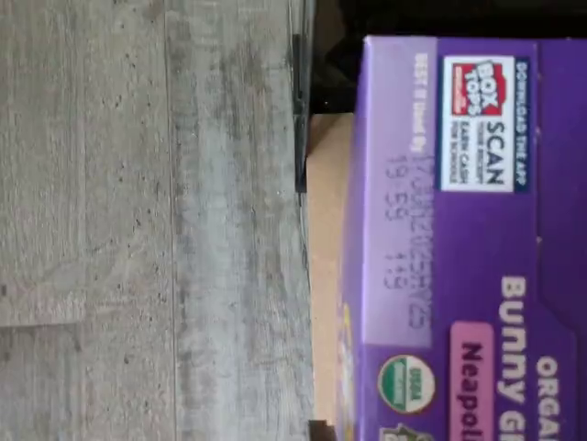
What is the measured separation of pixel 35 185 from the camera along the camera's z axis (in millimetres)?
373

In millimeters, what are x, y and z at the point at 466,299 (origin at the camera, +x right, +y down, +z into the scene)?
(30, 12, 100)

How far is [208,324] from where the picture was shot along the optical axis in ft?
1.203

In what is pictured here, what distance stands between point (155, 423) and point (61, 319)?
0.299 feet

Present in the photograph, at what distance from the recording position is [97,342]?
0.363m

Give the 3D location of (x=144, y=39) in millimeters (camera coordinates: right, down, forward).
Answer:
(-108, -132, 385)

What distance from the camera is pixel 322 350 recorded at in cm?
29.6

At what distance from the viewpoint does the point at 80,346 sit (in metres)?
0.363

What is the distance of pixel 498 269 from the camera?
0.327ft

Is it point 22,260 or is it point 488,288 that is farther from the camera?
point 22,260

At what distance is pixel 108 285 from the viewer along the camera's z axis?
36.7 cm

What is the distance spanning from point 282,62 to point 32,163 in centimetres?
18.3

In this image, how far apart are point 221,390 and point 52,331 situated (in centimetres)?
11.6

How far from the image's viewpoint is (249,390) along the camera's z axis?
363 millimetres

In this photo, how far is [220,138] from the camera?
0.379m

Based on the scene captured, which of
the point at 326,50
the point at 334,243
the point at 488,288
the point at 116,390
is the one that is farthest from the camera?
the point at 116,390

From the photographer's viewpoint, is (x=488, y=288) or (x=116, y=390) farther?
(x=116, y=390)

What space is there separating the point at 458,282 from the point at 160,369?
30.0 cm

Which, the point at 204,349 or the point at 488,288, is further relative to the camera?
the point at 204,349

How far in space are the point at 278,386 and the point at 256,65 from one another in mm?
218

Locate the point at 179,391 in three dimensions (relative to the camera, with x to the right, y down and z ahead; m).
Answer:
(-0.080, 0.105, 0.362)

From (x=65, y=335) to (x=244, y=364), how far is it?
0.387 ft

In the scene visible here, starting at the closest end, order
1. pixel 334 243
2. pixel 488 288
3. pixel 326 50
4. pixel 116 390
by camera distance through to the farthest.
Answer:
pixel 488 288, pixel 326 50, pixel 334 243, pixel 116 390
